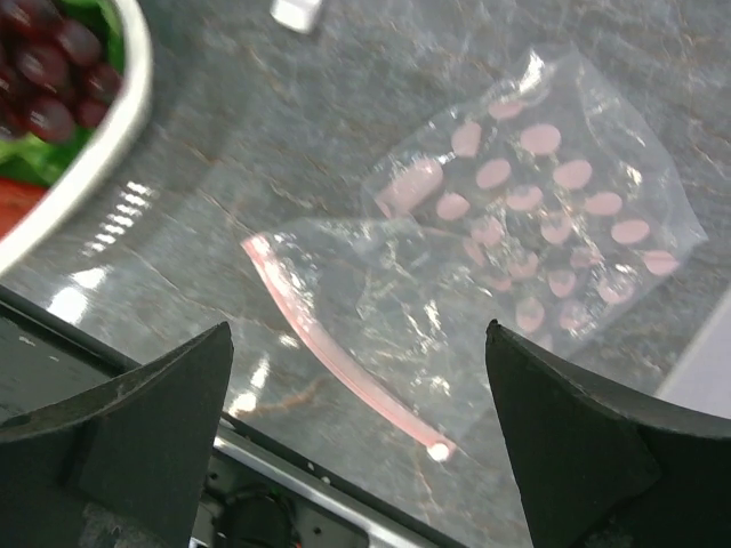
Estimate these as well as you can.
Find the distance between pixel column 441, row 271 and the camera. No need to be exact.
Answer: 38 cm.
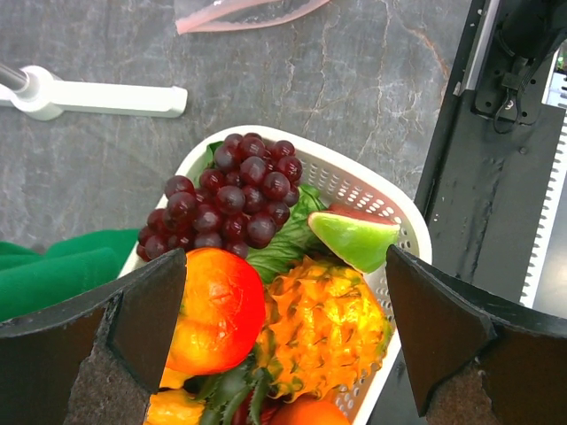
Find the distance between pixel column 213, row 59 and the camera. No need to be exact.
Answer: 42 cm.
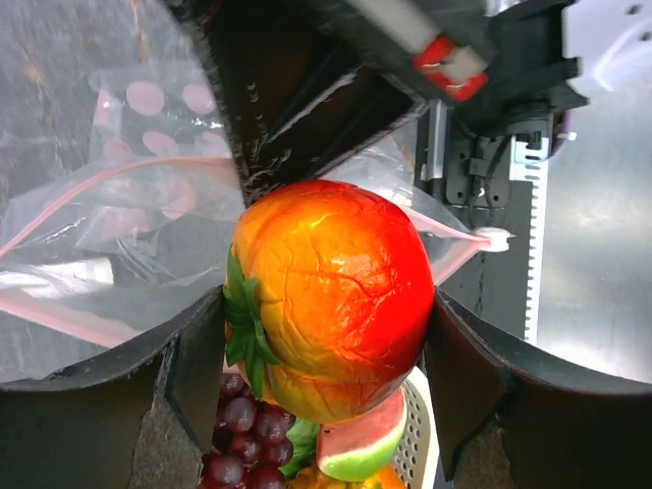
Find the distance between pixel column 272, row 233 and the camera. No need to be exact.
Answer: 11 cm.
